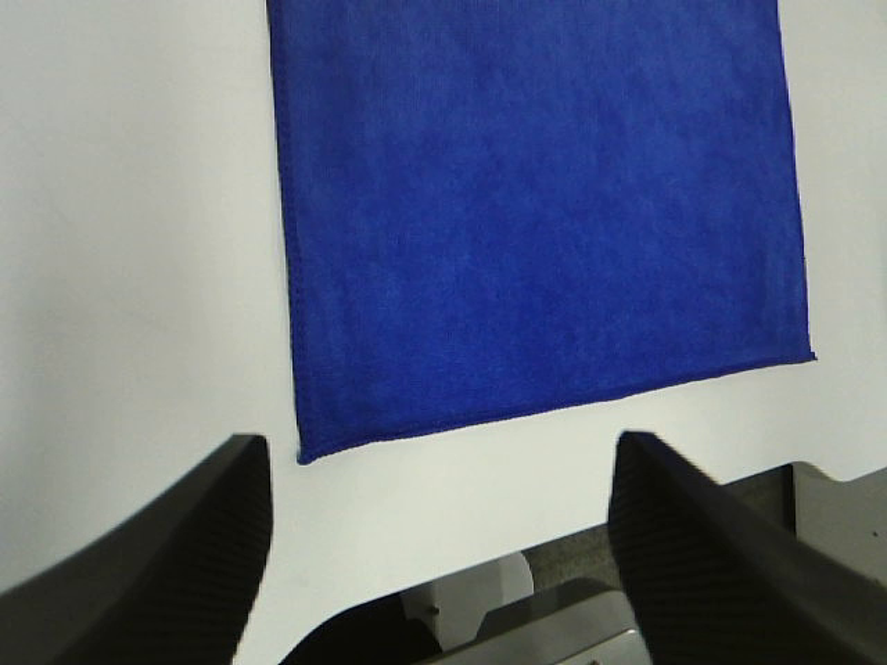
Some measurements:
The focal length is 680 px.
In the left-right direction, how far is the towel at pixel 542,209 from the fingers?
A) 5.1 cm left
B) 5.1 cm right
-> B) 5.1 cm right
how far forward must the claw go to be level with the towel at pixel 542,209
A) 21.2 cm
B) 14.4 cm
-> A) 21.2 cm
